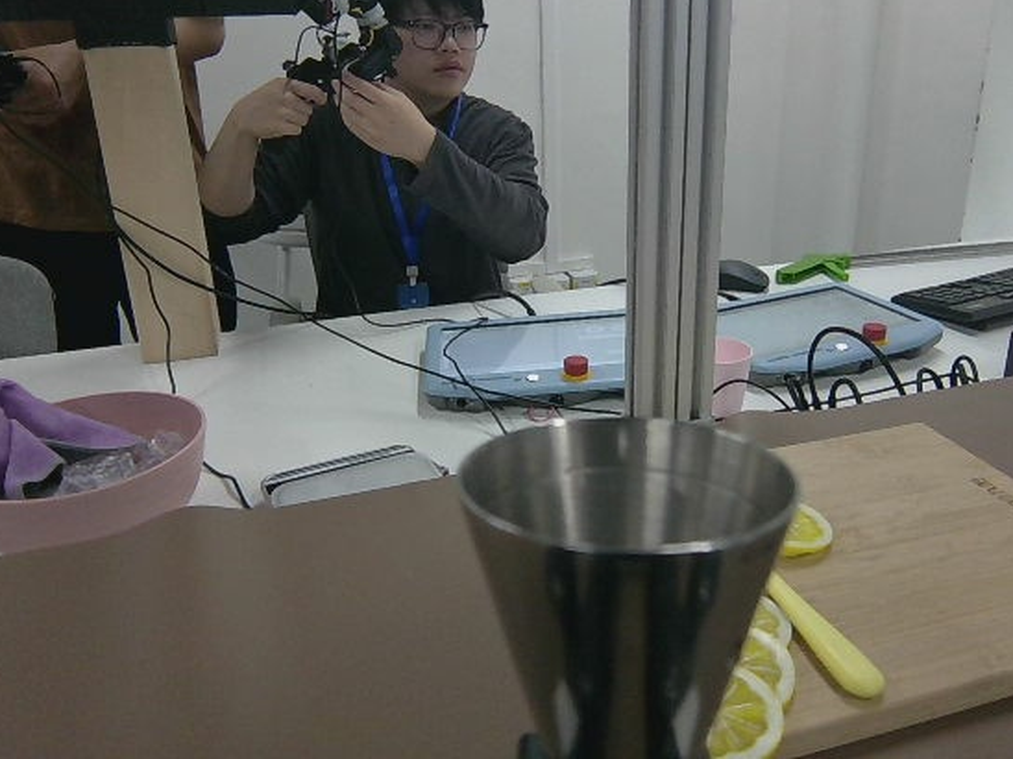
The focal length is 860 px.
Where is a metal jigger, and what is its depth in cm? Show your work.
Location: (679, 560)
Edges: (492, 589), (762, 589)
Size in pixels = 762 − 492 = 270 px
Actual size ≈ 4.0 cm
Depth = focal length × actual size ÷ size in pixels = 860 × 4.0 ÷ 270 = 12.7 cm
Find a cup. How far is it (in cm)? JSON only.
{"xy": [731, 353], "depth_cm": 92.3}
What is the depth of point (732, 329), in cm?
111.8
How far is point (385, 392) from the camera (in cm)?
103.2
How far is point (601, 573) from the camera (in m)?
0.119
